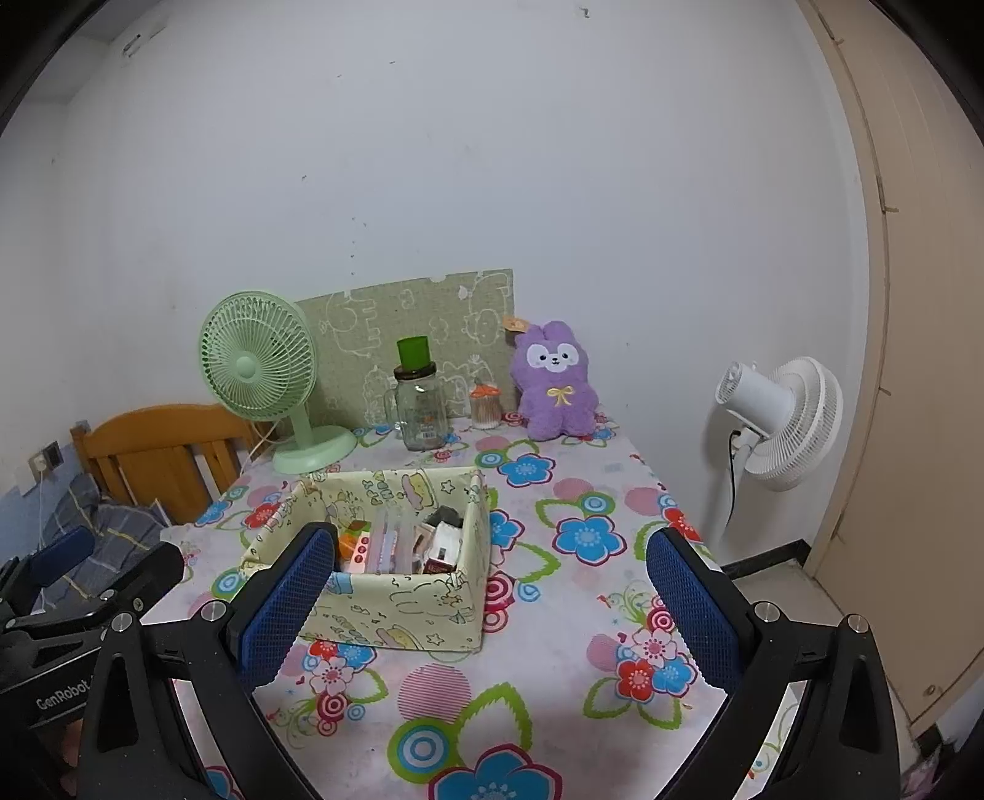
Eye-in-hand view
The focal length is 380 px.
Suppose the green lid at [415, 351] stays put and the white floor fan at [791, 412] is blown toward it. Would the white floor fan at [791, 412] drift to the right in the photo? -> no
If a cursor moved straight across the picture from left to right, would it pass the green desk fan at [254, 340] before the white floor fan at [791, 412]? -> yes
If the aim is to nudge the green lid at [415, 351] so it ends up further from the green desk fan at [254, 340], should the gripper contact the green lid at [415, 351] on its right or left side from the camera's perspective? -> left
